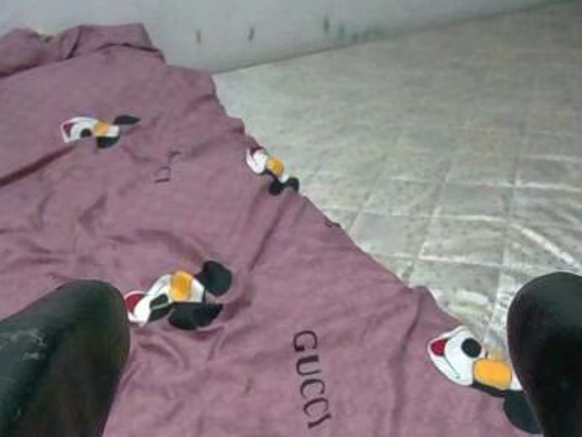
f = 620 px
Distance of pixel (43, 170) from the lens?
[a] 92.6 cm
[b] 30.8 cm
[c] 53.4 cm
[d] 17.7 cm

[a] 92.6 cm

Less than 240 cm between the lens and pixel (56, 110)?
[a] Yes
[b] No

[a] Yes

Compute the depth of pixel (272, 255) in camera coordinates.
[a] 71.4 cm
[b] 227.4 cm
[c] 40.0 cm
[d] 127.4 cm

[a] 71.4 cm

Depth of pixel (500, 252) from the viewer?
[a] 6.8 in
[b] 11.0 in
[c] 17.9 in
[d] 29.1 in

[d] 29.1 in

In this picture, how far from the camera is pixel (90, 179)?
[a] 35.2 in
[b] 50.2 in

[a] 35.2 in

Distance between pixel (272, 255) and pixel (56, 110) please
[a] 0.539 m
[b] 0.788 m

[a] 0.539 m

